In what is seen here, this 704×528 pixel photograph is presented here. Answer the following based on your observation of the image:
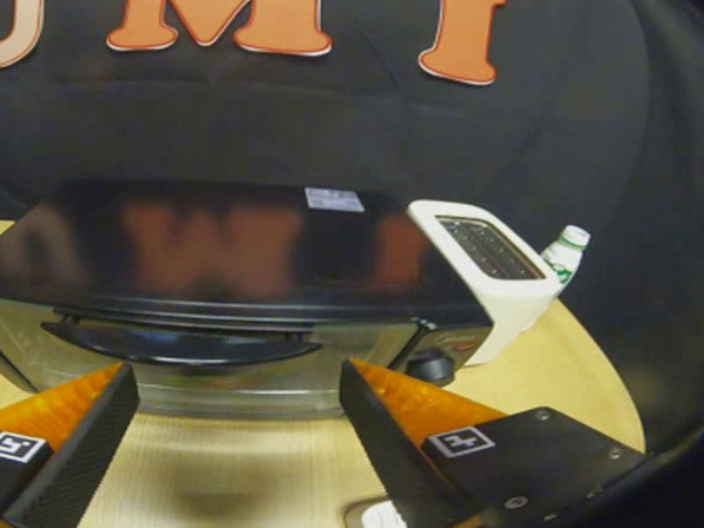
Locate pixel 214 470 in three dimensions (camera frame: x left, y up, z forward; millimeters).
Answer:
(102, -209, 273)

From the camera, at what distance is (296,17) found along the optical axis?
498 mm

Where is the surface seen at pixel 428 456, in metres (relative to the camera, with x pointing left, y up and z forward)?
(-0.022, -0.053, 0.083)

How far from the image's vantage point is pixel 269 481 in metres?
0.28

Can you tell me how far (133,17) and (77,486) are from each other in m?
0.70

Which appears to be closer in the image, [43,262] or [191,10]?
[43,262]

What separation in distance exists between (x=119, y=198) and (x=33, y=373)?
0.20m

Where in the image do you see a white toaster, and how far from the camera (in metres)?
(488,270), 0.377 metres

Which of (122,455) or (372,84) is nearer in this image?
(122,455)

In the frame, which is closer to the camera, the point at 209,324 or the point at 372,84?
the point at 209,324

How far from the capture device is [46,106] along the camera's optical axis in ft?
1.58

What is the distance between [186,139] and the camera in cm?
60.1

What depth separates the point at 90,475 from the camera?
7.2 centimetres

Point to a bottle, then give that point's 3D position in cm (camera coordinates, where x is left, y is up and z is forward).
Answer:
(566, 252), at (-27.1, 0.9, 42.3)

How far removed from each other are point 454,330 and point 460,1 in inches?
25.92

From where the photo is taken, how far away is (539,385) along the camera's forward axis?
1.489 feet

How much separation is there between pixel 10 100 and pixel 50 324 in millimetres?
664

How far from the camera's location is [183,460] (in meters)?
0.27

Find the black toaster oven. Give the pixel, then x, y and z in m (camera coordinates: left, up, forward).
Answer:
[217,270], at (0.084, -0.005, 0.234)

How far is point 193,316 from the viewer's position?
19.4 cm
